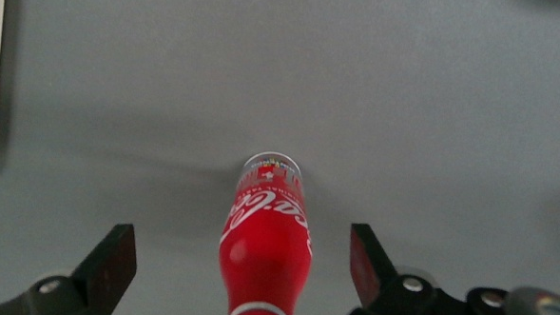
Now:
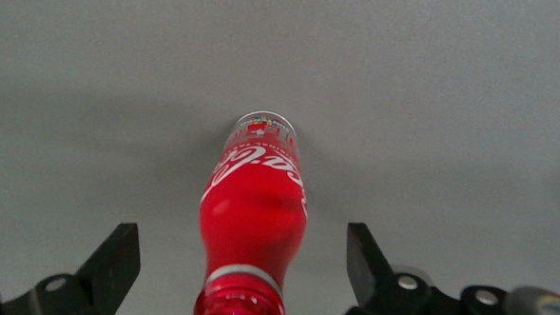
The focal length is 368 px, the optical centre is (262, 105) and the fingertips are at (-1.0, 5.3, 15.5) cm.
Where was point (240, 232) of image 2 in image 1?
[256, 273]
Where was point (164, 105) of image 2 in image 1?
[182, 145]
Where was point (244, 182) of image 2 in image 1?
[259, 227]
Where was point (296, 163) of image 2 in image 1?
[301, 204]
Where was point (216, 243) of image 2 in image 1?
[236, 283]
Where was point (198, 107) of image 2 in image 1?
[212, 147]
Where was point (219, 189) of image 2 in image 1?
[236, 233]
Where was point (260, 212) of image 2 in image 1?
[273, 255]
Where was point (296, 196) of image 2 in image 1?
[302, 238]
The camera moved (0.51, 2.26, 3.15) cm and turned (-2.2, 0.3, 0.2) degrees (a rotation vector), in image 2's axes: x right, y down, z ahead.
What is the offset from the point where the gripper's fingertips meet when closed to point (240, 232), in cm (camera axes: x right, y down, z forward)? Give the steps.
Match in image 1: (256, 273)
Lens distortion: small, but the point shifts too little to triangulate reliably
Depth by eye ≈ 14.3 cm
Right of the camera = (x − centre x) × depth / focal length = (240 − 262) × 14.3 / 368 = -0.9 cm
Down from the camera = (y − centre y) × depth / focal length = (232 − 105) × 14.3 / 368 = 4.9 cm
From the fingertips = (right, down, depth) − fingertips = (-0.9, 4.9, 14.3) − (-1.0, 5.3, 15.5) = (0.1, -0.4, -1.2) cm
If I closed now, would that point be between the fingertips? yes
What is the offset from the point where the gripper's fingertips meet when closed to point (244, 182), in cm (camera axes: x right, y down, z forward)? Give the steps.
Match in image 1: (259, 227)
Lens distortion: small
With the camera's turn undone = (259, 227) rotated by (2.2, -0.3, -0.2) degrees = (258, 212)
Parallax in y = 212 − 182 = 30 px
Pixels from centre = 212 − 105 = 107 px
Depth = (focal length × move down − pixels from centre × move ahead) / parallax = (368 × 2.26 − 107 × 3.15) / 30 = (831.68 − 337.05) / 30 = 494.63 / 30 = 16.5 cm
Right of the camera = (x − centre x) × depth / focal length = (244 − 262) × 16.5 / 368 = -0.8 cm
Down from the camera = (y − centre y) × depth / focal length = (182 − 105) × 16.5 / 368 = 3.5 cm
From the fingertips = (right, down, depth) − fingertips = (-0.8, 3.5, 16.5) − (-1.0, 5.3, 15.5) = (0.2, -1.8, 1.0) cm
If I closed now, would that point be between the fingertips? maybe
